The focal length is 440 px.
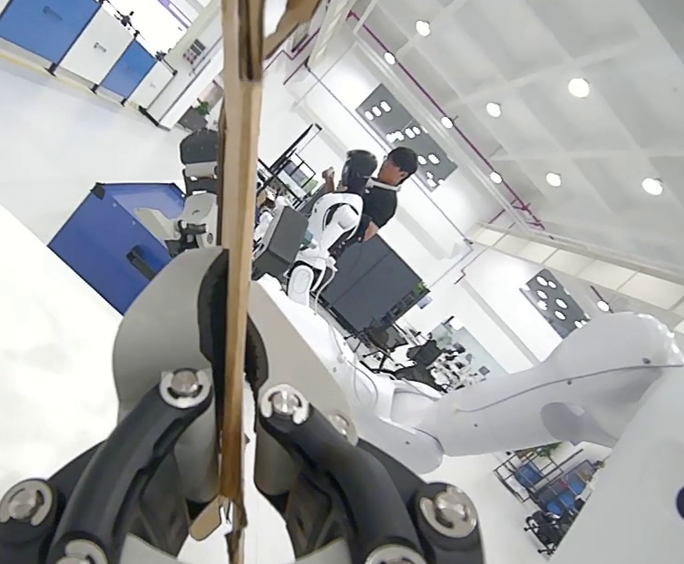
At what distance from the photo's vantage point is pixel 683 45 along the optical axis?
16.054 ft

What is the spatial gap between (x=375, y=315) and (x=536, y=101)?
3.60 m

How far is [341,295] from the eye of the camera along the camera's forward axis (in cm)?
598.1

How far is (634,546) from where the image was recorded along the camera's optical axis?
0.31 m

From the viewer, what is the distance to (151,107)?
619.2 cm

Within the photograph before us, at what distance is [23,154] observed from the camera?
2369 mm

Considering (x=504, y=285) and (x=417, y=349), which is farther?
(x=504, y=285)

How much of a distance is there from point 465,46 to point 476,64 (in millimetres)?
300

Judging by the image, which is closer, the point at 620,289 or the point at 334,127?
the point at 620,289

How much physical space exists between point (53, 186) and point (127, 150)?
2.20 m

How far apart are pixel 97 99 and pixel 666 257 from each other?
25.541 feet

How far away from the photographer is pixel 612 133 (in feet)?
19.95

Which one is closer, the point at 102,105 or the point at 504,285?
the point at 102,105

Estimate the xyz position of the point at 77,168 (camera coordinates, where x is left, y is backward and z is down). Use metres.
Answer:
(1.974, -2.950, -0.882)

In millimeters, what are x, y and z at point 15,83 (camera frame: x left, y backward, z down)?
(2729, -3152, -1727)

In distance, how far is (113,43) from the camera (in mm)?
4755

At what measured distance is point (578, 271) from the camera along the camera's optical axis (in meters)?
7.13
